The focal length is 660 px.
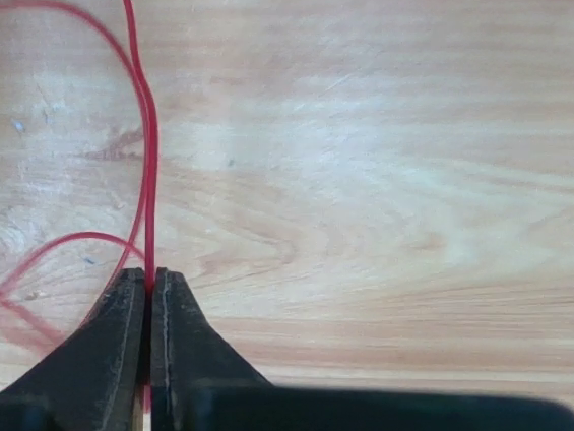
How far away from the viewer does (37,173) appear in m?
0.217

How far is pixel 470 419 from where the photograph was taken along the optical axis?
3.6 centimetres

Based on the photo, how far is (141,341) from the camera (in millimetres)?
99

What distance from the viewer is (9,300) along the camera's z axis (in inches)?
9.12

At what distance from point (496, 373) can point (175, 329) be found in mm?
186

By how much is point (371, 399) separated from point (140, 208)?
19.7cm

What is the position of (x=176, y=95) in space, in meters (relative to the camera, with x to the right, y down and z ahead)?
(-0.037, -0.040, 0.213)

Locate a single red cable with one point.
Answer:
(151, 178)

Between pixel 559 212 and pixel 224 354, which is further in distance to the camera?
pixel 559 212

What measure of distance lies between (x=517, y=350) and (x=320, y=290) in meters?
0.075

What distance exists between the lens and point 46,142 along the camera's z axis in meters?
0.214

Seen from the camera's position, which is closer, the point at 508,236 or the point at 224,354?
the point at 224,354

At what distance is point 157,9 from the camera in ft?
0.668

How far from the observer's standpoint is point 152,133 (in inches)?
8.54

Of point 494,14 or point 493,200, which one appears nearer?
point 494,14

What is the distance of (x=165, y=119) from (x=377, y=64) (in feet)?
0.229

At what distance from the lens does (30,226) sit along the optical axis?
22.3 centimetres

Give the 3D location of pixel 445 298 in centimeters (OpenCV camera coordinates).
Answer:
(5.4, 2.9, 24.8)
